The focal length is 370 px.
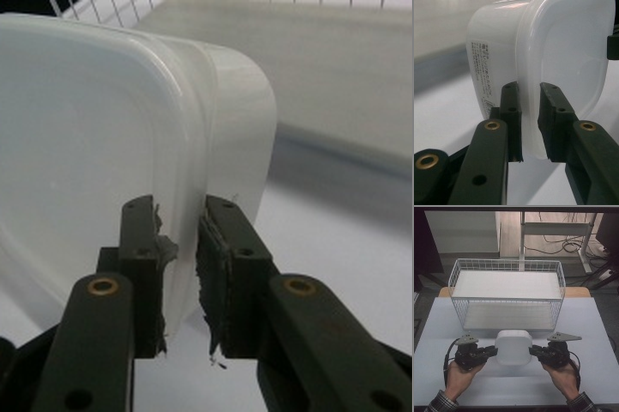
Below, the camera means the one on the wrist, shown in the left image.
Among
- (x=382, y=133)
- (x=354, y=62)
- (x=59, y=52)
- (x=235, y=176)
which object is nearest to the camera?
(x=59, y=52)

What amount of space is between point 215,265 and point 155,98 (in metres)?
0.049

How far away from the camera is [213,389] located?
19.0 centimetres

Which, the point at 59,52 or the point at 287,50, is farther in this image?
the point at 287,50

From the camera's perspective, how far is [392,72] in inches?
11.17

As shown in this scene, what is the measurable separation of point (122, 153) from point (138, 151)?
0.033 ft

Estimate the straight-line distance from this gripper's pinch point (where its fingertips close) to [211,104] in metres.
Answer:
0.041

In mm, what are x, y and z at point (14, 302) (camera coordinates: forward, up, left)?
(235, -66, 129)

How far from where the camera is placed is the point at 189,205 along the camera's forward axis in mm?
111

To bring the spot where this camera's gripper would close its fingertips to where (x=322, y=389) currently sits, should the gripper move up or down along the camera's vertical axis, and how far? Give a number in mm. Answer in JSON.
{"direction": "down", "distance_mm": 18}

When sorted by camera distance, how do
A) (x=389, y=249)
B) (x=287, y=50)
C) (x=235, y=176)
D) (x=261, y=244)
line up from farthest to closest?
(x=287, y=50) > (x=389, y=249) > (x=235, y=176) > (x=261, y=244)

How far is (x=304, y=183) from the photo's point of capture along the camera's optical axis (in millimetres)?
257

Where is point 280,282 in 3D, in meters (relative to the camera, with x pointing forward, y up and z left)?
(0.076, -0.015, -0.014)

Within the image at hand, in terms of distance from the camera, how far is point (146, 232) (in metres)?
0.087

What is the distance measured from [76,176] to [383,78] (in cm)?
23.2

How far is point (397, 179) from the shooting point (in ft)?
0.809

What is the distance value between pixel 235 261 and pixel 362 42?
295 millimetres

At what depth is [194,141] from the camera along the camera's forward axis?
0.332 ft

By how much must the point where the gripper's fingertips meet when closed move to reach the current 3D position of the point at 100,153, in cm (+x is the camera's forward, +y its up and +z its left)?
(2.6, 2.6, 3.1)

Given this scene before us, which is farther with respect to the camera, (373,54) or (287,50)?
(287,50)

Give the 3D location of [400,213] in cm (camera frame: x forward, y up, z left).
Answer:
(23.2, -0.4, -10.9)

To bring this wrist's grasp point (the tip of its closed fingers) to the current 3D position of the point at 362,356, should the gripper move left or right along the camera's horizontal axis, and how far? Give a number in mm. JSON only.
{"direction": "right", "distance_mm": 31}

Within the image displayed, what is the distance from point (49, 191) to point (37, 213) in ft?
0.058

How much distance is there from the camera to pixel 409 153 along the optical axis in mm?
239

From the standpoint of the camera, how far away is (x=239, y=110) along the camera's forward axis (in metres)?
0.138

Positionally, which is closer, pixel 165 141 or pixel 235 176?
pixel 165 141

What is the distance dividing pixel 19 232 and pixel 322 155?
0.656 feet
